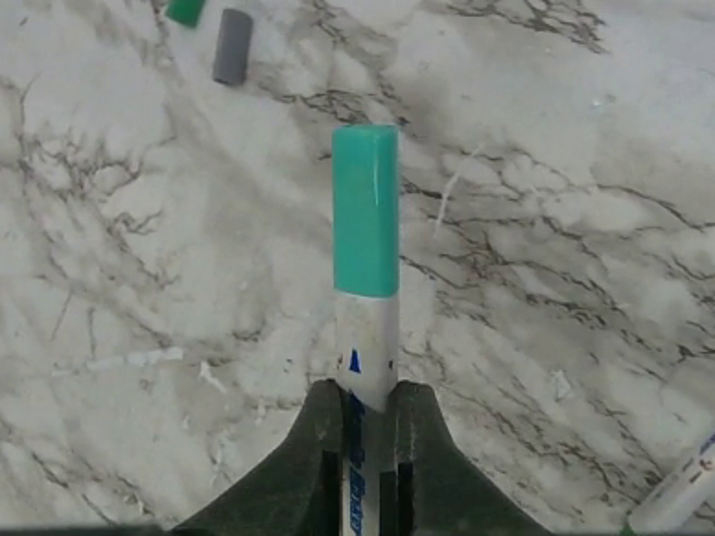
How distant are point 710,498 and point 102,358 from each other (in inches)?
10.89

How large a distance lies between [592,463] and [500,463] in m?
0.033

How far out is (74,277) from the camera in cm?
37.2

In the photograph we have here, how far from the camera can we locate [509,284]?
260mm

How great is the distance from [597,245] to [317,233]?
11.4 centimetres

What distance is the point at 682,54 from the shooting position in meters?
0.234

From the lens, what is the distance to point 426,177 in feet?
0.912

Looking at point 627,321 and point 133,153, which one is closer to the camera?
point 627,321

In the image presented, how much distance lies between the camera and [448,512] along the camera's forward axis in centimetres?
7.9

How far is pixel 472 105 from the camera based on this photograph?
270 millimetres

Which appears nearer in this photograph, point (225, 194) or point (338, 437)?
point (338, 437)

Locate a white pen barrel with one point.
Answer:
(362,468)

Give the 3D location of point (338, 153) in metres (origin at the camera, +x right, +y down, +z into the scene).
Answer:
(-0.003, -0.020, 0.131)

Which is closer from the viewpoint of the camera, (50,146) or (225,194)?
(225,194)

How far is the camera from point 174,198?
0.341 m

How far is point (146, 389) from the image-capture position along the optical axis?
1.133 ft

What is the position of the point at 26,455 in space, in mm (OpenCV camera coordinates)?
(-173, 99, 386)

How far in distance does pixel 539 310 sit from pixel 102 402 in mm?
222
